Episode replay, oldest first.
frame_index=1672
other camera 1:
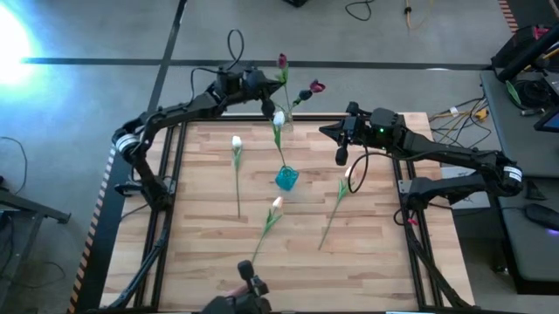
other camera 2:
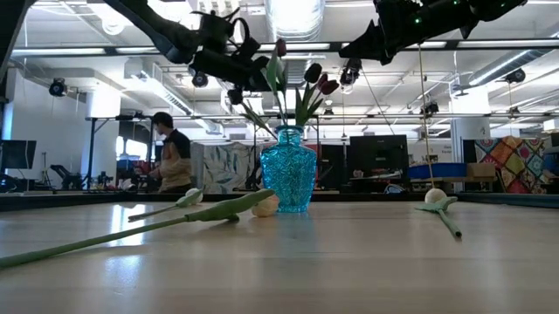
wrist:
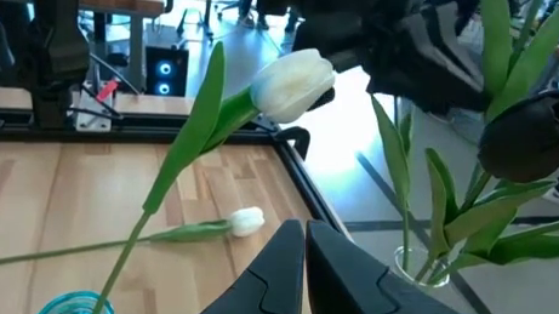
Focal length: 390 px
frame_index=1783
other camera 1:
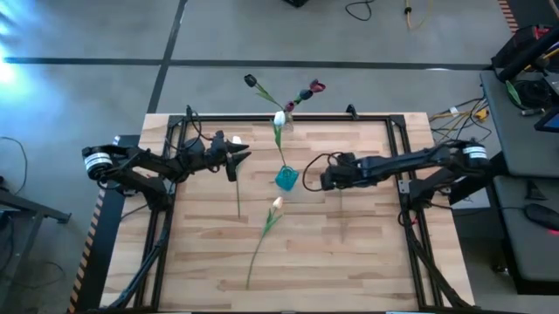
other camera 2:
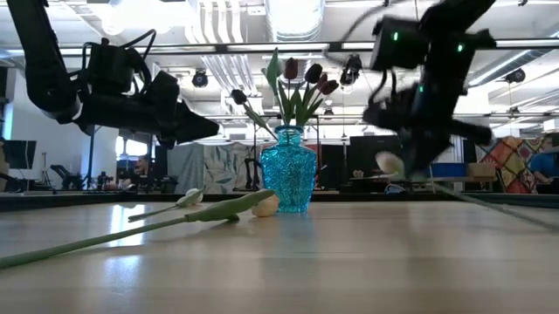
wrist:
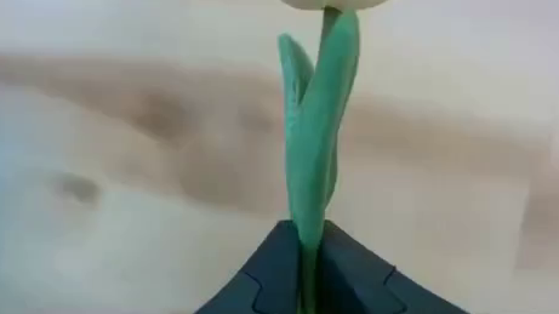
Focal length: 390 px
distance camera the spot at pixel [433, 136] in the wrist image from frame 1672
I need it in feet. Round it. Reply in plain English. About 10 feet from the camera.
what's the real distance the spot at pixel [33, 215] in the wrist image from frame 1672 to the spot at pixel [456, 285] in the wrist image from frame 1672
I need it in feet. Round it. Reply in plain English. It's about 6 feet.
